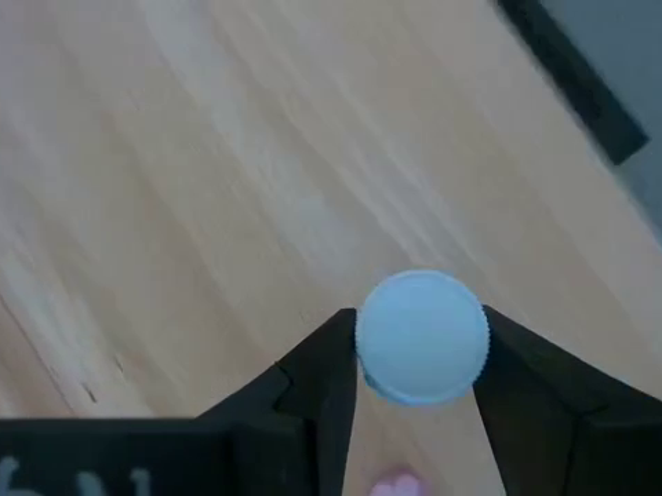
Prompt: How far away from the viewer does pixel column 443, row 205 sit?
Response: It's roughly 17 centimeters from the lens.

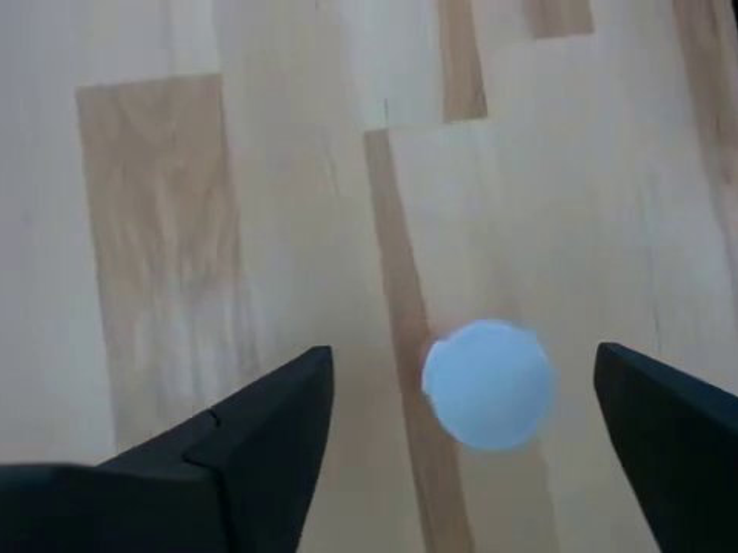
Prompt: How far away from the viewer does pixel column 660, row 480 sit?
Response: It's roughly 8 centimeters from the lens.

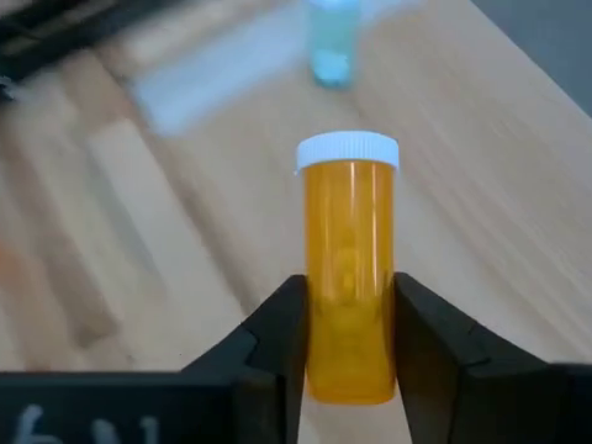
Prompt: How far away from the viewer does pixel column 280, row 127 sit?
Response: It's roughly 21 centimeters from the lens.

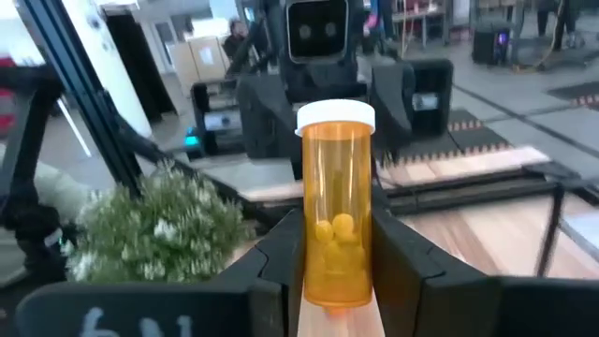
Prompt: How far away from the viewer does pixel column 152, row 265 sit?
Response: It's roughly 29 centimeters from the lens.

